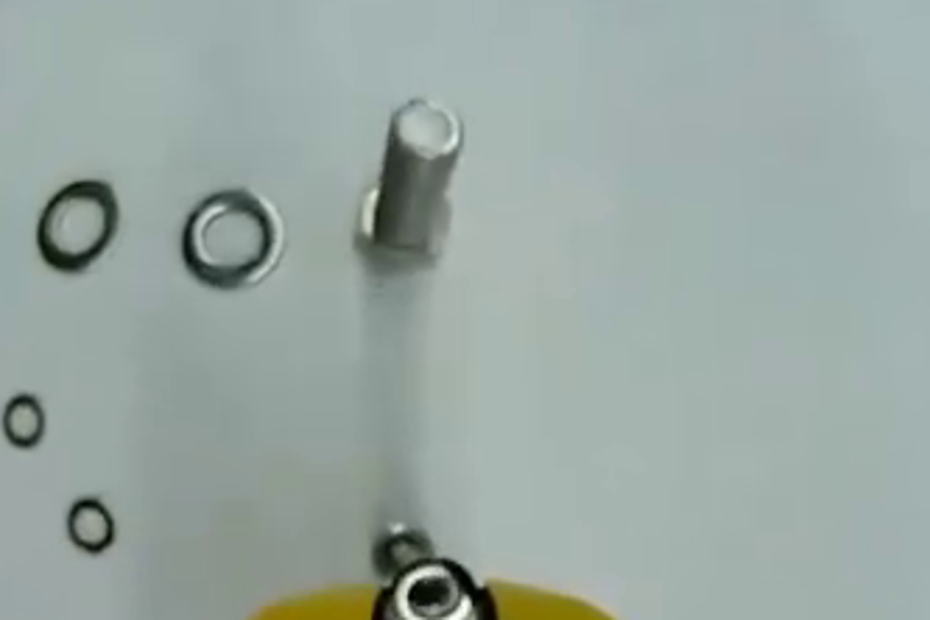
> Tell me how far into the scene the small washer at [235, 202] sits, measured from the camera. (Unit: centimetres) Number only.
19.9
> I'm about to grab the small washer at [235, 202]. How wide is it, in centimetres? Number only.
3.5
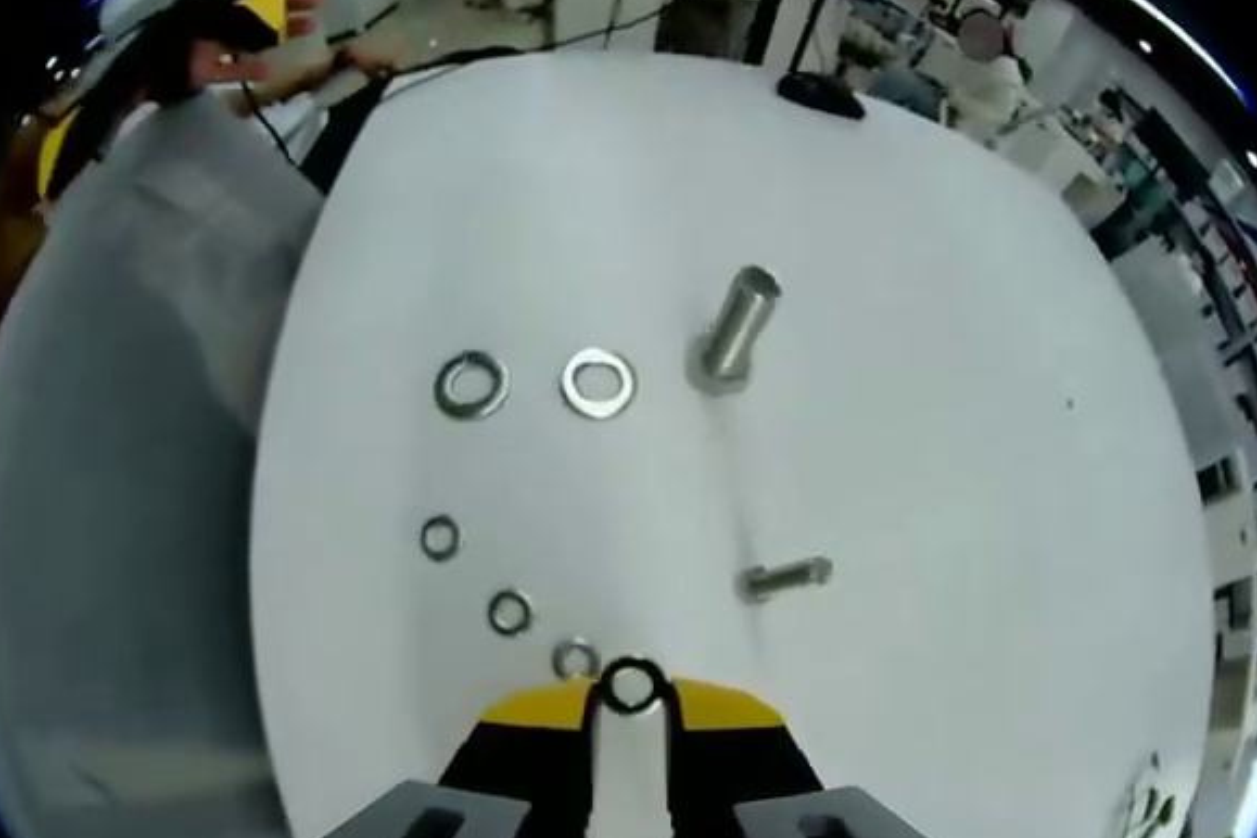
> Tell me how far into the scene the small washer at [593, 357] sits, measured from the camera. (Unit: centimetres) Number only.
21.6
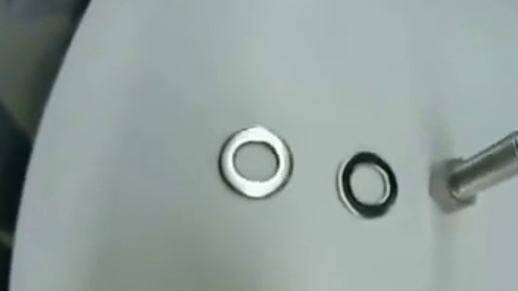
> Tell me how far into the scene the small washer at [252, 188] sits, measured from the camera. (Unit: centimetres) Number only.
14.8
